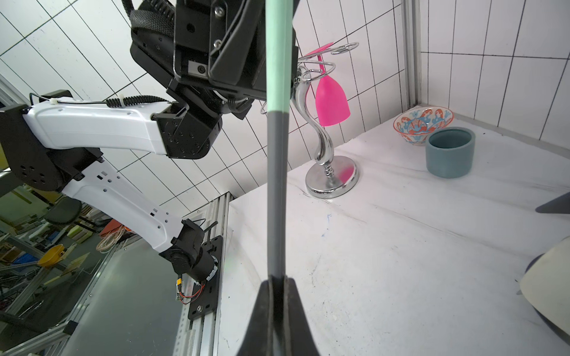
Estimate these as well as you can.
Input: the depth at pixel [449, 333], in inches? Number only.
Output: 10.3
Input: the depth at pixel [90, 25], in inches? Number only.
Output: 18.9
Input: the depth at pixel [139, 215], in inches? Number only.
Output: 14.8
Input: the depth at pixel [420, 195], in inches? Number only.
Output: 16.5
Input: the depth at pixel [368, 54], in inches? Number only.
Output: 23.5
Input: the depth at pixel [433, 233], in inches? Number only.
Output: 14.0
